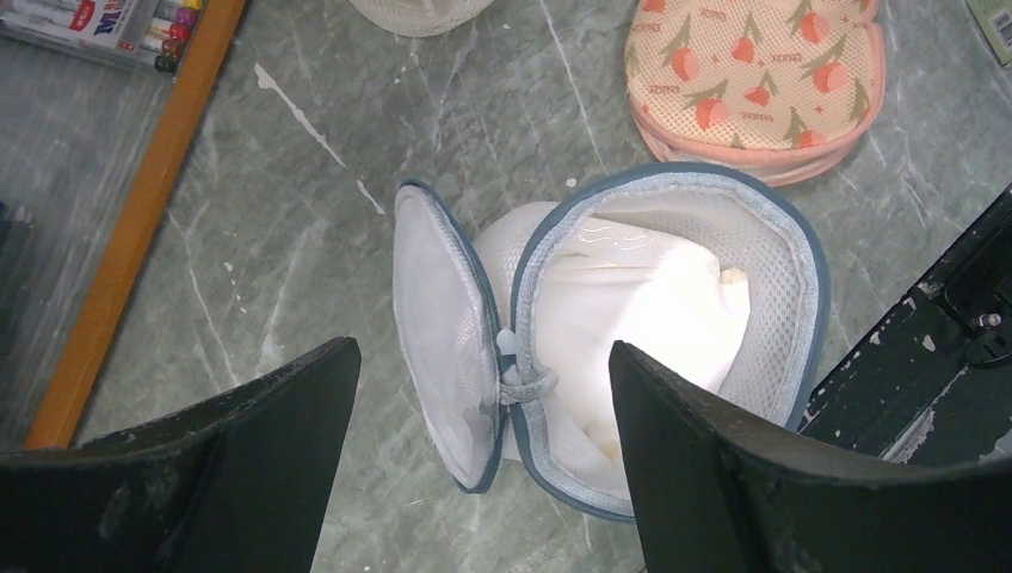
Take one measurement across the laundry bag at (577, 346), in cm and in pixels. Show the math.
Actual span ≈ 20.1 cm
Endpoints: (406, 358), (822, 330)
Apparent span = √((822 - 406)² + (358 - 330)²) = 417 px
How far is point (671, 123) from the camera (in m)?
0.348
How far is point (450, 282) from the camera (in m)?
0.210
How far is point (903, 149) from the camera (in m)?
0.401
